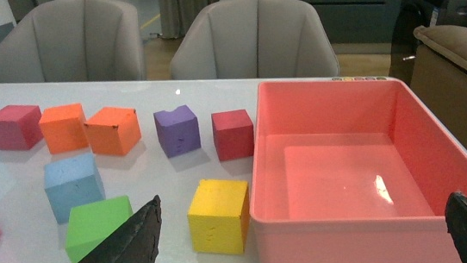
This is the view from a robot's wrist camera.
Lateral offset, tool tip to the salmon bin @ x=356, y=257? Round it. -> Right: 9 centimeters.
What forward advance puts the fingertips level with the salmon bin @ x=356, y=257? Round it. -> Approximately 15 centimeters.
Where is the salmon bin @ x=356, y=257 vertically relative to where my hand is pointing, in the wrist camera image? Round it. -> Down: 21 centimeters.
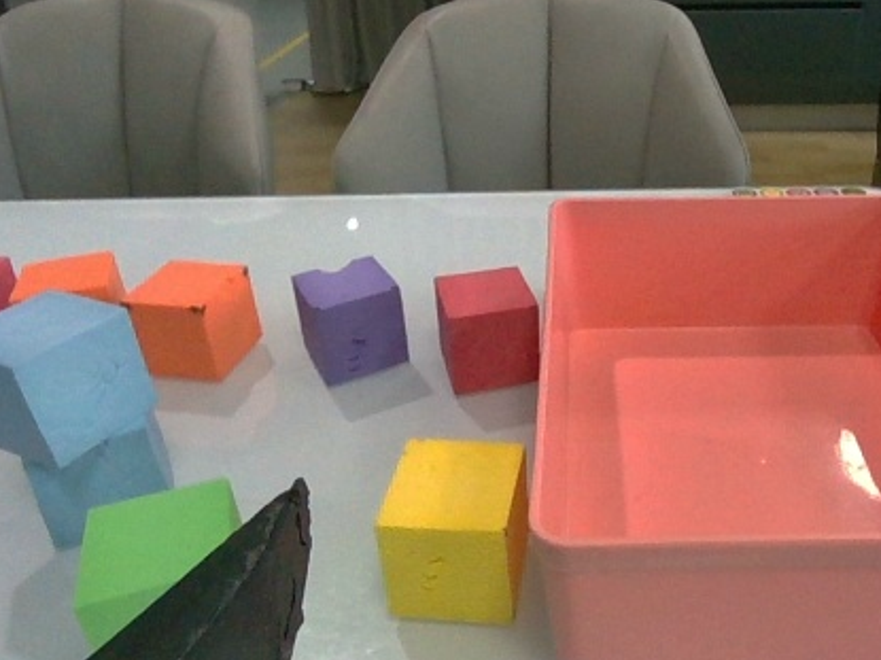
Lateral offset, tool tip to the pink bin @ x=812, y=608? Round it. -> Right: 9 centimeters.
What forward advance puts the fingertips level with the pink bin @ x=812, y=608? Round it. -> Approximately 15 centimeters.
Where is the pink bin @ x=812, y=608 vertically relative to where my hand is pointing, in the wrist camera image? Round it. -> Down: 20 centimeters.
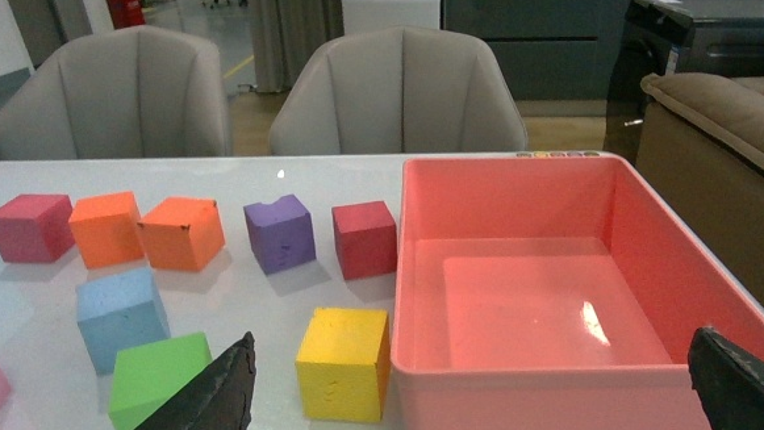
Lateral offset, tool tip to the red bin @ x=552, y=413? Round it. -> Right: 8 centimeters.
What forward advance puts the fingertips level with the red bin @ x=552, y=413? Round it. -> Approximately 15 centimeters.
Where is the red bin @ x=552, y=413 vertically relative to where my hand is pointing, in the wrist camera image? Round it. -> Down: 20 centimeters.
